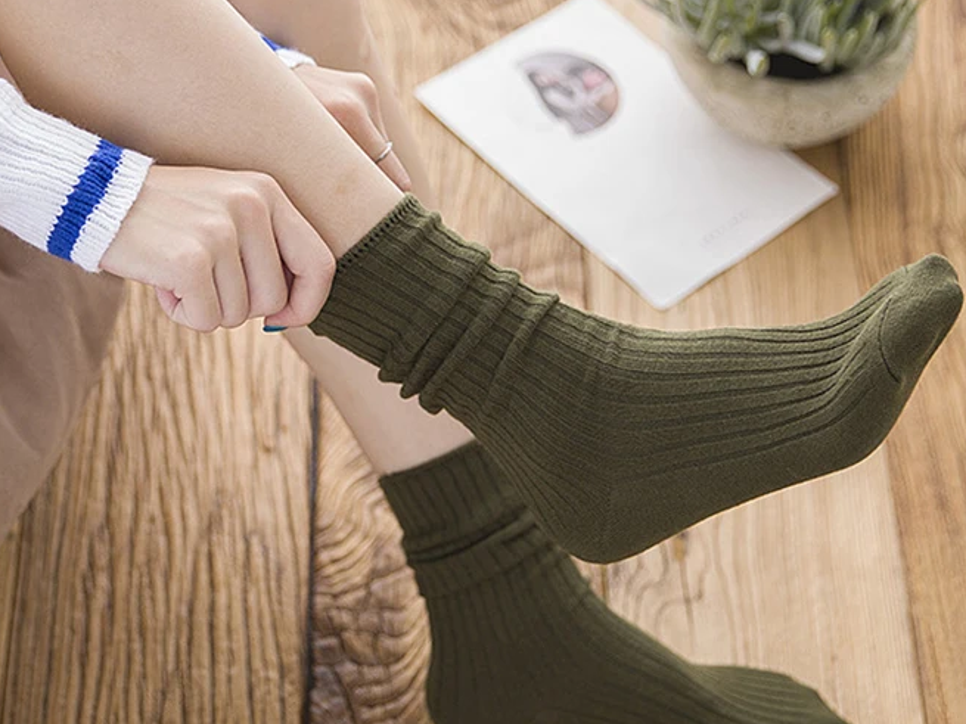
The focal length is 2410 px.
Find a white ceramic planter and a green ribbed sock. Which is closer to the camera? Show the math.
White ceramic planter: pixel (788, 95), depth ≈ 136.9 cm
Green ribbed sock: pixel (626, 382), depth ≈ 104.2 cm
Compare the depths: 104.2 < 136.9
Closer to the camera: green ribbed sock
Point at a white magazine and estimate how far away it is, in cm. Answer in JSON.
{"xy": [621, 148], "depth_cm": 144.7}
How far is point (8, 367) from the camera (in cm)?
111.8
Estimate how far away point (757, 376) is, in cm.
104.4
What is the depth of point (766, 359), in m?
1.048
